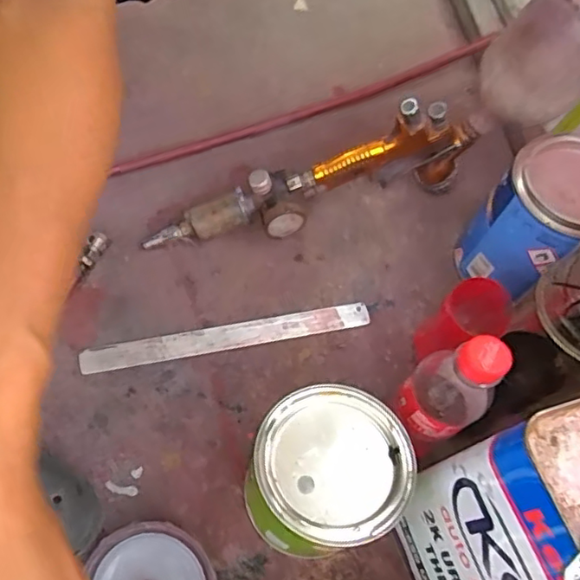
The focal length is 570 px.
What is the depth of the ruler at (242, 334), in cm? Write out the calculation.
Endpoints: (79, 363), (369, 313)
Real span: about 28.9 cm
Apparent span = sqrt((369 - 79)^2 + (363 - 313)^2) = 294 px
Depth = focal length * real span / apparent span = 570 * 28.9 / 294 = 56.0 cm
